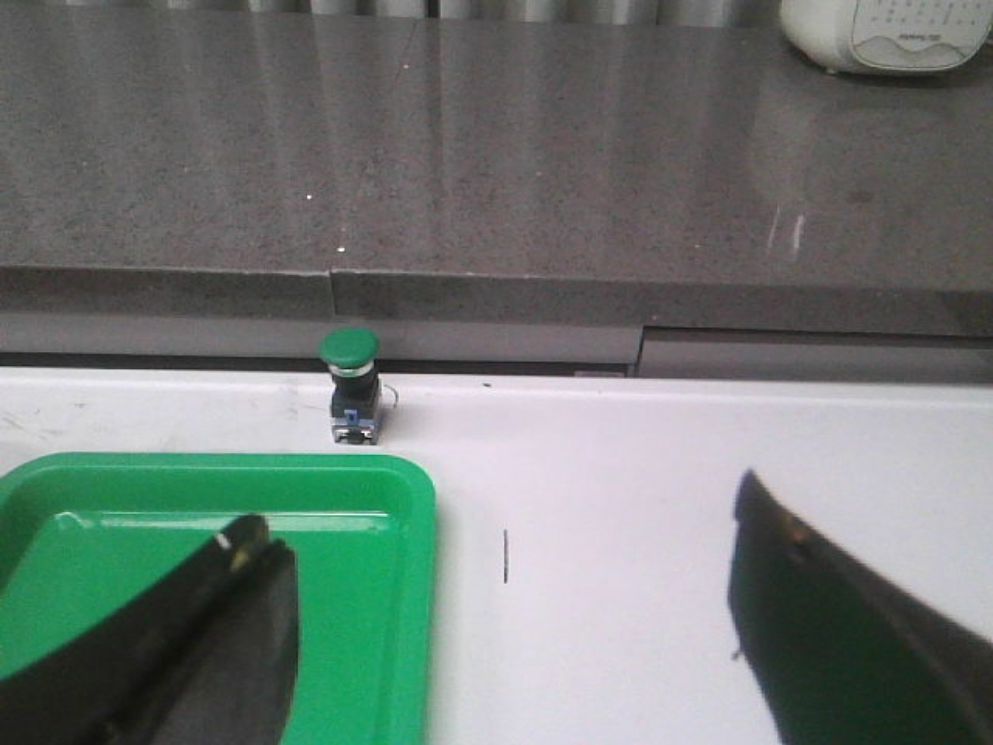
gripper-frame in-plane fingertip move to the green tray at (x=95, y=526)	left by 24.5 centimeters and down by 19.1 centimeters
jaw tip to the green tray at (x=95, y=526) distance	43.3 centimeters
